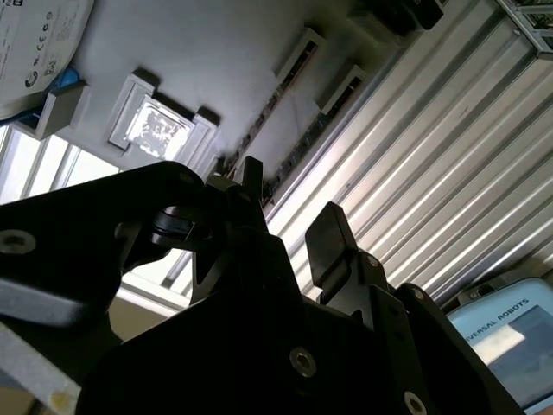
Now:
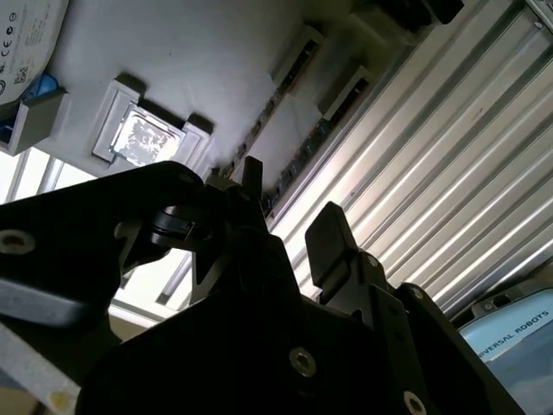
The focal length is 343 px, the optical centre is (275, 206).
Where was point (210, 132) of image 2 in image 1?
[217, 124]
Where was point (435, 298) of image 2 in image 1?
[425, 289]
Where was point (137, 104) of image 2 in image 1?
[152, 96]
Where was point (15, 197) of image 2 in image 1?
[32, 183]
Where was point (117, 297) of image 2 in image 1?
[124, 283]
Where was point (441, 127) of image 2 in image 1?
[429, 124]
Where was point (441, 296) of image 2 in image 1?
[430, 285]
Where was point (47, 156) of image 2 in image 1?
[66, 143]
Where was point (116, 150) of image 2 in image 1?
[130, 138]
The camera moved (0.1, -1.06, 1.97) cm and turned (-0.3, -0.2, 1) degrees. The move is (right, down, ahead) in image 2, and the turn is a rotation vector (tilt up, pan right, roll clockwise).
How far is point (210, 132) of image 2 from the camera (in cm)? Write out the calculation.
Same point in image 1: (217, 124)
Lens distortion: small
Corrected for the turn = (217, 124) rotated by (0.3, 0.2, -1) degrees = (217, 123)
Parallax in y = 123 - 132 = -9 px, too small to triangulate
Estimated depth ≈ 22.2 cm
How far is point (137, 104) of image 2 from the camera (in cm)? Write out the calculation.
Same point in image 1: (152, 96)
Lens distortion: small
Corrected for the turn = (152, 96) rotated by (0.3, 0.2, -1) degrees = (151, 96)
Parallax in x = 151 - 137 = 14 px
Pixels from centre = 151 - 275 = -124 px
Depth = (focal length × move right - pixels from centre × move ahead) / parallax = (343 × 0.1 - (-124) × 1.97) / 14 = (34.3 - (-244.28)) / 14 = 278.58 / 14 = 19.9 cm
